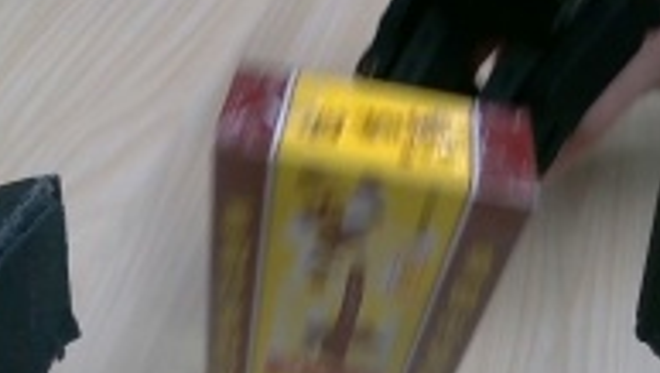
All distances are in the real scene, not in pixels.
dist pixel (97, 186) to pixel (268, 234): 150 millimeters.
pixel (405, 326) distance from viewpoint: 168 millimeters.
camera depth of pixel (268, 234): 153 millimeters.
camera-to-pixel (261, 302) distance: 169 millimeters.
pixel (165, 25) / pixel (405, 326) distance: 245 millimeters.
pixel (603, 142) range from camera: 340 millimeters.
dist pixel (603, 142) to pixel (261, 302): 225 millimeters.
